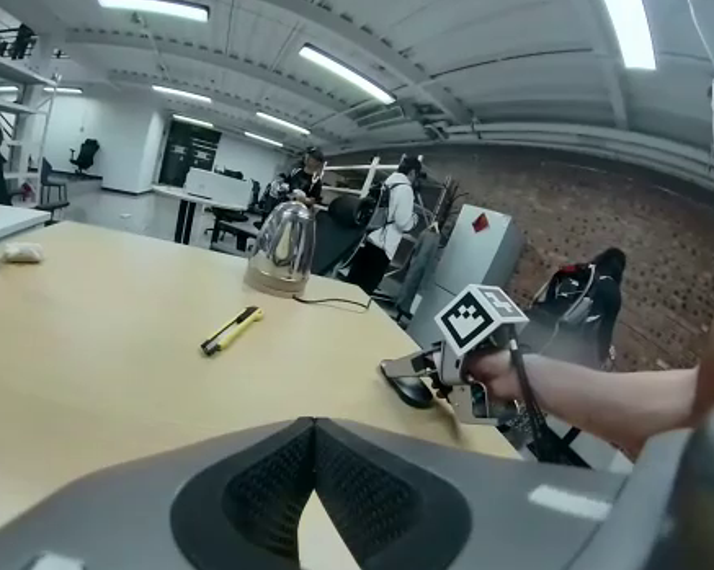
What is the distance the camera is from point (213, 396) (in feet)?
0.71

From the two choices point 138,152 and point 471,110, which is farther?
point 138,152

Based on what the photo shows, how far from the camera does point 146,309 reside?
0.942ft

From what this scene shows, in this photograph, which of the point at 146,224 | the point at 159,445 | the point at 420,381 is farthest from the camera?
the point at 146,224

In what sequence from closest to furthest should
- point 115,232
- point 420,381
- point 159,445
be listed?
point 159,445, point 420,381, point 115,232

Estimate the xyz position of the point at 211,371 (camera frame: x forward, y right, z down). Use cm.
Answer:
(24.9, -17.1, 10.4)

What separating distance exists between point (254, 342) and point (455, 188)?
3386 mm

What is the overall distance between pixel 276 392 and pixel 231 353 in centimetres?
8.7

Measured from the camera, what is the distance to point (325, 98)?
3.55 m

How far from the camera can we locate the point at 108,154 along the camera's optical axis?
372.4 cm

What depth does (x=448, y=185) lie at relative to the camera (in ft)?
10.45

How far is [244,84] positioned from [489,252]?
4.70 meters

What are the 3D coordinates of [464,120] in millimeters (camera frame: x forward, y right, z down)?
(2771, 1411, -2055)

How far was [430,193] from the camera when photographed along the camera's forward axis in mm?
3408

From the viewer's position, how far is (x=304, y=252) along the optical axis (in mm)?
556

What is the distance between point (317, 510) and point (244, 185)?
243.0cm

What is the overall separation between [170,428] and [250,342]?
18.4 cm

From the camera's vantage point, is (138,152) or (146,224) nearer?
(146,224)

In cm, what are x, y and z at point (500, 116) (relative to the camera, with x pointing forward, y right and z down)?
(257.9, 180.9, -202.7)

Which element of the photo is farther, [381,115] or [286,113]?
[286,113]

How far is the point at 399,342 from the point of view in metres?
0.57

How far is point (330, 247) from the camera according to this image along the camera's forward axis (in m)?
1.11

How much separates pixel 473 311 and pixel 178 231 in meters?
2.52
